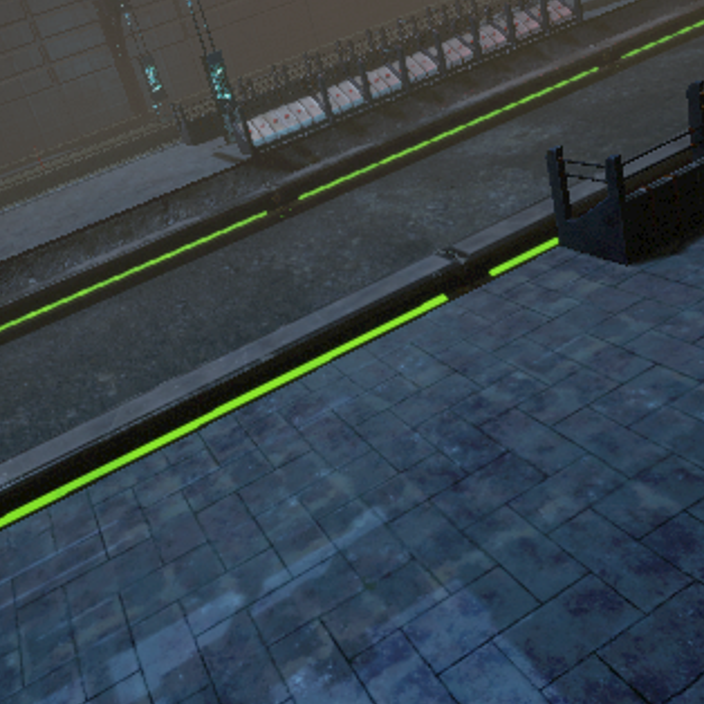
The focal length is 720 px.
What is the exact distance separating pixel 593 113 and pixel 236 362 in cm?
1166

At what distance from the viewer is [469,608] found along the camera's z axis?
523 centimetres

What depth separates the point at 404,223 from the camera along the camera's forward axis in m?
14.1

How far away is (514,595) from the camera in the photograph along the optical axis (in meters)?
5.25

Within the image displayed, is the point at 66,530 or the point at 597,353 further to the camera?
the point at 597,353

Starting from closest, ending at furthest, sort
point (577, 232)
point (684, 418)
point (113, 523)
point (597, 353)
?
point (684, 418) → point (113, 523) → point (597, 353) → point (577, 232)

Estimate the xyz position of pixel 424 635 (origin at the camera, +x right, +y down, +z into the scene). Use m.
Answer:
(0.42, 1.80, 5.13)

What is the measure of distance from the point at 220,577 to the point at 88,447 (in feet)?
11.5

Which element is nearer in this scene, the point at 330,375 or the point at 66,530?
the point at 66,530

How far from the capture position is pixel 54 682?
5.39 meters

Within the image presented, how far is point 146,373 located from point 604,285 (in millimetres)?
6863

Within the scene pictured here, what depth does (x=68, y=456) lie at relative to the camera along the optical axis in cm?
852

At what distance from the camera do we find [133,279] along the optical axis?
1477 cm

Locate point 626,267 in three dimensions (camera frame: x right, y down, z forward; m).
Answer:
(2.99, -1.01, 8.47)

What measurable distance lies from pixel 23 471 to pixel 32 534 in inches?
72.7

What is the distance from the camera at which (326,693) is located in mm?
4916

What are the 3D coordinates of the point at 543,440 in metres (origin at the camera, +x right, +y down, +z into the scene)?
(1.53, 0.68, 6.43)

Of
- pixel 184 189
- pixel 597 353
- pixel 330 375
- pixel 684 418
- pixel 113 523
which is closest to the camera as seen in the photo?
pixel 684 418

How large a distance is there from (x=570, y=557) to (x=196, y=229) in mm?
11828

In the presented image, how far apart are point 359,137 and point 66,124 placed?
16.1m

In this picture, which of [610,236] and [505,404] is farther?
[610,236]

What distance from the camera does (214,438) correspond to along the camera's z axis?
24.6 feet

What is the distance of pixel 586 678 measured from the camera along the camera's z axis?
4699 millimetres
